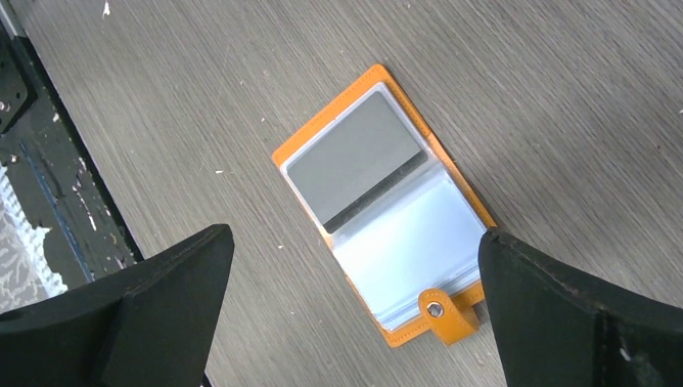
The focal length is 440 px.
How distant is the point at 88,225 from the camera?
1.393 ft

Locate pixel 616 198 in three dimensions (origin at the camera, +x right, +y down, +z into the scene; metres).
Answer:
(0.149, 0.003, 0.232)

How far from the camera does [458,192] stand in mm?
260

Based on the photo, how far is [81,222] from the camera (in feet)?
1.41

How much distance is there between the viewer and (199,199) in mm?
362

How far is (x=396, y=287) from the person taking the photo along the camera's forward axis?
0.921 feet

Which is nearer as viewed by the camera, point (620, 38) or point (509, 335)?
point (509, 335)

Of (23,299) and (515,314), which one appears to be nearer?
(515,314)

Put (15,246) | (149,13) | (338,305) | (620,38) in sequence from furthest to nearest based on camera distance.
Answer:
(15,246) > (149,13) > (338,305) > (620,38)

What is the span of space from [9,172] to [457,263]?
1.526 feet

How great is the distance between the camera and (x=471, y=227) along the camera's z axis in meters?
0.26

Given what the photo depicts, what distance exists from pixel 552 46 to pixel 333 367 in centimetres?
25.2

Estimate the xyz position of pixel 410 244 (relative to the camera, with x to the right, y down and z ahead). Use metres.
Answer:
(0.043, 0.031, 0.274)

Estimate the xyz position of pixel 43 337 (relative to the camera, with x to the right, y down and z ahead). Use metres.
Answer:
(-0.042, 0.020, 0.065)

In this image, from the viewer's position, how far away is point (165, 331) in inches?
4.04

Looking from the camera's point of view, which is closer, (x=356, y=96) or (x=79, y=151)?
(x=356, y=96)

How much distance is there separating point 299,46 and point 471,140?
0.14m

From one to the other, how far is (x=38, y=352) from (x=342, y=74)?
260 mm

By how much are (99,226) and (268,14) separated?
254 mm

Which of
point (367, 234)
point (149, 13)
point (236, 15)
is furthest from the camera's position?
point (149, 13)

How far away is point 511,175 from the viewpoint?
255 millimetres

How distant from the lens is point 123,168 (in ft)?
1.31

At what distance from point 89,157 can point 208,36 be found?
0.578 ft
